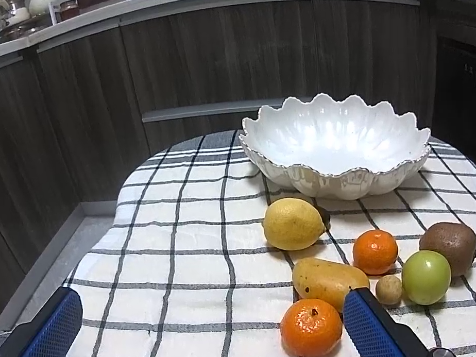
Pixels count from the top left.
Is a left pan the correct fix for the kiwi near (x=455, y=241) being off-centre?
No.

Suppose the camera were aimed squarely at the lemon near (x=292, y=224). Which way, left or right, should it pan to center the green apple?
Right.

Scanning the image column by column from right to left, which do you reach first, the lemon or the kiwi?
The kiwi.

